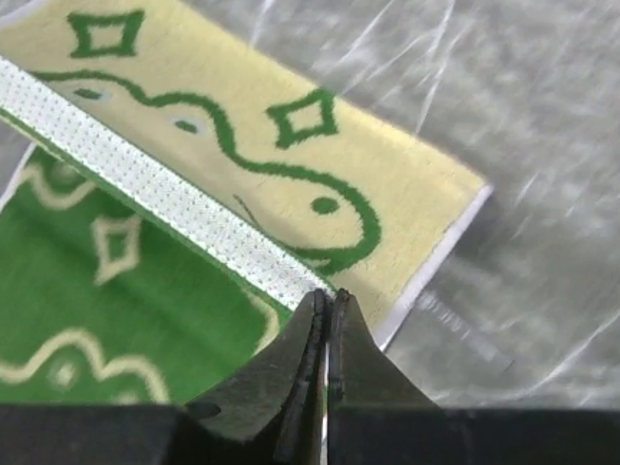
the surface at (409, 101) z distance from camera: 30.4 cm
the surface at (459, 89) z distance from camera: 29.8 cm
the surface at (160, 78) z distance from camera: 30.4 cm
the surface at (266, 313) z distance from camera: 31.3 cm
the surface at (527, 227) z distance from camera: 28.4 cm
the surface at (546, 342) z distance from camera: 27.8 cm
